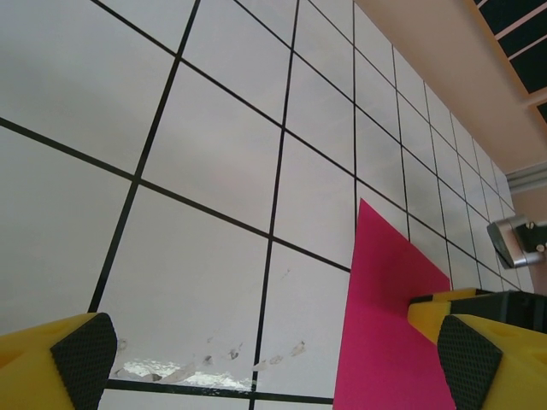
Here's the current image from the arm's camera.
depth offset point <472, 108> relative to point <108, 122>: 471 millimetres
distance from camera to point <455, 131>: 626 millimetres
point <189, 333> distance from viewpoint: 182 millimetres
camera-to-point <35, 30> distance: 174 millimetres
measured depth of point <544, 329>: 228 millimetres
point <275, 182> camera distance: 262 millimetres
